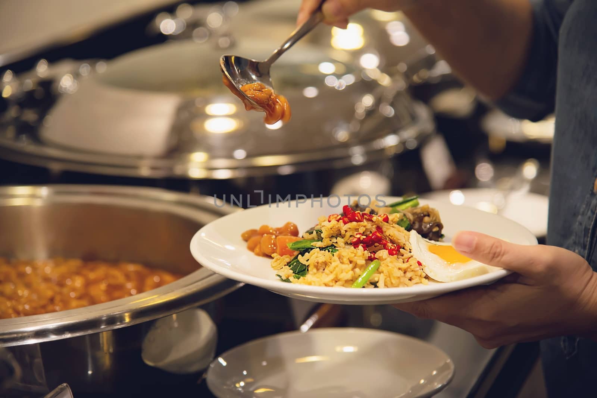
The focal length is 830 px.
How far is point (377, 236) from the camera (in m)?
0.650
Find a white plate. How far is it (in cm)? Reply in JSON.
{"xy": [259, 273], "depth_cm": 63.1}
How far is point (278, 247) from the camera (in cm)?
65.2
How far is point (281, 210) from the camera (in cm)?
71.9
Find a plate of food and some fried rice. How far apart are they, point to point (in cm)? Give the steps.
Plate of food: at (353, 248), depth ≈ 63.9 cm
Fried rice: at (355, 254), depth ≈ 62.7 cm
Difference in the image plane ≈ 0.4 cm
Depth difference = 63.9 - 62.7 = 1.2 cm
Straight-line distance = √(difference in the image plane² + depth difference²) = √(0.4² + 1.2²) = 1.3 cm
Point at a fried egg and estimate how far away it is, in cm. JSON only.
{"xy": [445, 261], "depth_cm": 62.7}
